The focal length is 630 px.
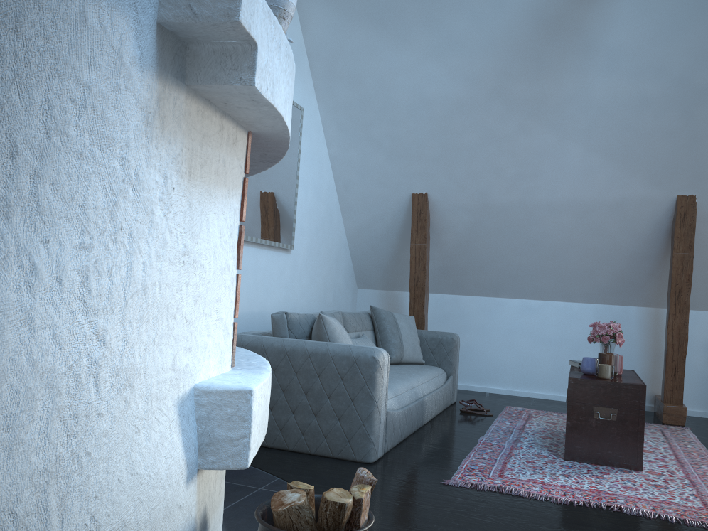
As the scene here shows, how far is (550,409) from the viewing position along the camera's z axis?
216 inches

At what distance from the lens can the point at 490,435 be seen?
4.27 metres

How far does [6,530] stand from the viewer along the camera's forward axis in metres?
0.96

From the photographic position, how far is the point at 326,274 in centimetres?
599

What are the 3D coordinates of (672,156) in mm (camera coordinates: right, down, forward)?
(2490, -857, 4926)

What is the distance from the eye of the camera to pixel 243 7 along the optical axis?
53.2 inches

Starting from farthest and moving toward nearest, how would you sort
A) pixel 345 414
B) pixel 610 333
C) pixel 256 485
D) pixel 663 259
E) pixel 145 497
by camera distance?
pixel 663 259
pixel 610 333
pixel 345 414
pixel 256 485
pixel 145 497

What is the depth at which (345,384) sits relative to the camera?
11.2 ft

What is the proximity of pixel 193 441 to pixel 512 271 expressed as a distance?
4927 mm

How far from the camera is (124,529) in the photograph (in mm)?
1221

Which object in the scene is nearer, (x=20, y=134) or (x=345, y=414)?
(x=20, y=134)

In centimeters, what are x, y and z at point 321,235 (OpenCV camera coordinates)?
(-30, -28, 583)

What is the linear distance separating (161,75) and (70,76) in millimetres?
252

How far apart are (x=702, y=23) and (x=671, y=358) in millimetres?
2612

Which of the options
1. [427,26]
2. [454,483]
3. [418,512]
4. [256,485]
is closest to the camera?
[418,512]

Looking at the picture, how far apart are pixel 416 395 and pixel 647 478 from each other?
4.92 feet

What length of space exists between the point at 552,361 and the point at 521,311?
0.56 m

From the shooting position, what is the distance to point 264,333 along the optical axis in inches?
160

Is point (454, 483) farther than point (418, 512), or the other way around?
point (454, 483)

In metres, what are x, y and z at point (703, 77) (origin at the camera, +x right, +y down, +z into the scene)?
(2.51, -1.35, 4.52)

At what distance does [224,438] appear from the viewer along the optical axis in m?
1.57

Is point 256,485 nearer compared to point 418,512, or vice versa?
point 418,512

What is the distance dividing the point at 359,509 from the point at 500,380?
15.9 ft
